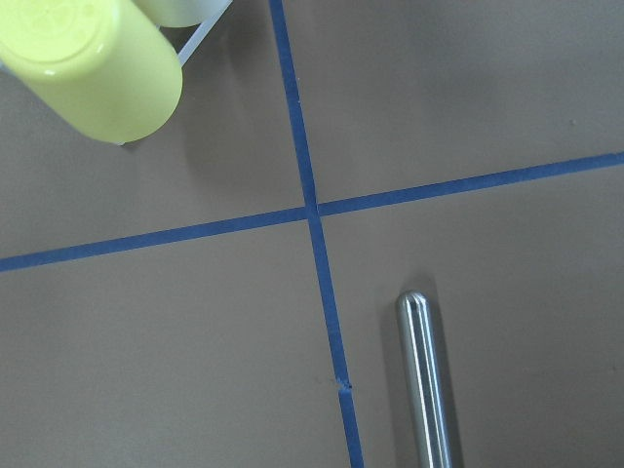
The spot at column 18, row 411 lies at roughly 0.35 m from the camera.
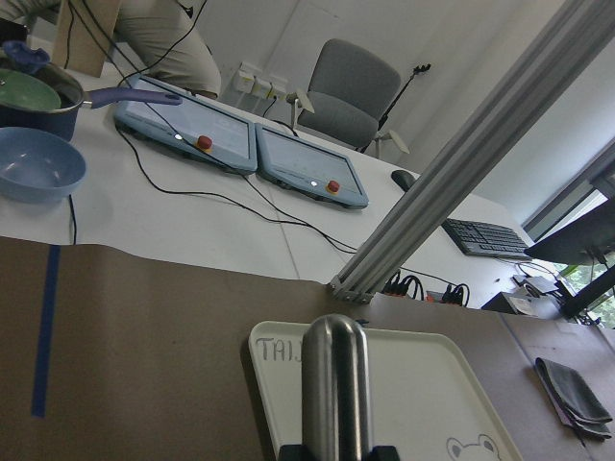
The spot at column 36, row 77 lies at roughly 0.71 m from the camera.
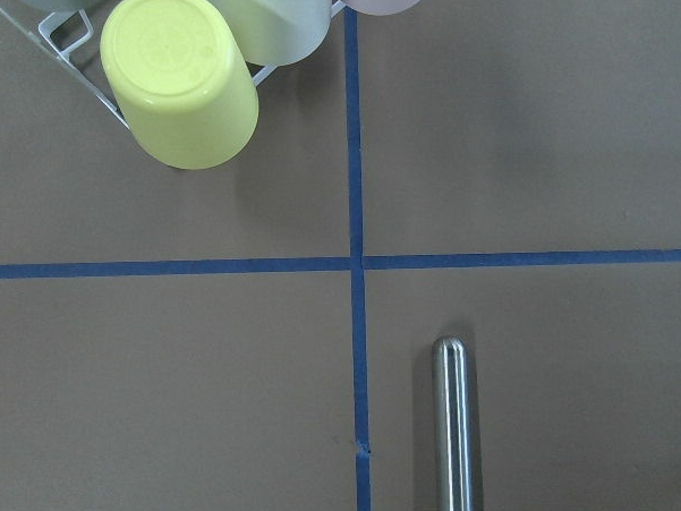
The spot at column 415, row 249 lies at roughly 0.39 m from the camera.
